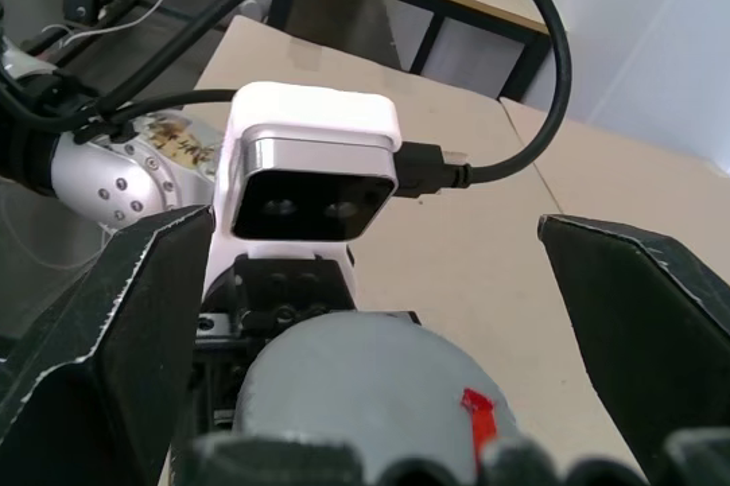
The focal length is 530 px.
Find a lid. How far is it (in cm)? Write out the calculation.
Pixel: (362, 392)
Edge pixels: (262, 352), (472, 433)
Size in pixels = √((472 - 262)² + (433 - 352)²) = 225 px
Actual size ≈ 4.1 cm
Depth = focal length · actual size / size in pixels = 530 · 4.1 / 225 = 9.7 cm
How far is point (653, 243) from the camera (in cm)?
7.7
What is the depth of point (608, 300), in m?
0.083
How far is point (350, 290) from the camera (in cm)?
18.1
